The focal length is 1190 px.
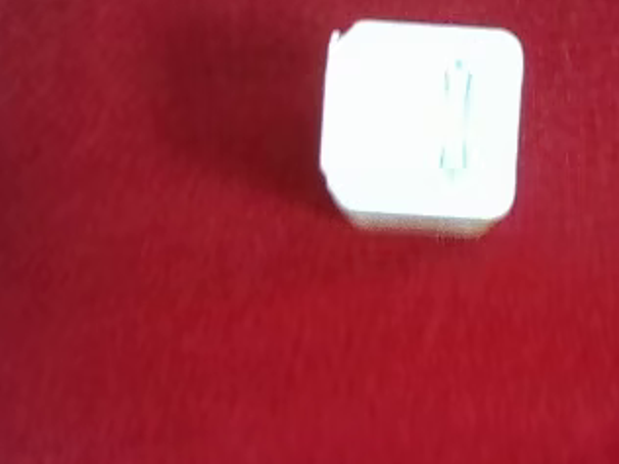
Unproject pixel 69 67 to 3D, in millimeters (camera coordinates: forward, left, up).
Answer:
(353, 69, 47)

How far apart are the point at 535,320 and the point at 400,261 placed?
0.043 metres

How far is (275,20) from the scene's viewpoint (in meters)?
0.350

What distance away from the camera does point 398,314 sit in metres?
0.345

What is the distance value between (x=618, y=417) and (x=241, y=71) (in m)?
0.148

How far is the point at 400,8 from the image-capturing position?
34.8 centimetres

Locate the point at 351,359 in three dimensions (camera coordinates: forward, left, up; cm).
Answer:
(34.6, -1.2, -3.7)

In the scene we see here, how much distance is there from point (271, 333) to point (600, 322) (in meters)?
0.096

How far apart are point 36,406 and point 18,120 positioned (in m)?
0.082

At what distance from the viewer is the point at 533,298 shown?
1.125 feet

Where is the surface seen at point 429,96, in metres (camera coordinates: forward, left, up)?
(0.263, -0.027, 0.030)

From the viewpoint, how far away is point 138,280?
350mm

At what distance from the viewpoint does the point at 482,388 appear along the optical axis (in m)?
0.343

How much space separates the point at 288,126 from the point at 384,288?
0.180ft

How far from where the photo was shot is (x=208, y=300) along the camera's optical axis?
0.349 metres

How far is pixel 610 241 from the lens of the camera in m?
0.342

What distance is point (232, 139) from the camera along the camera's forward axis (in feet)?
1.147

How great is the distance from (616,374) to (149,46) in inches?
6.50
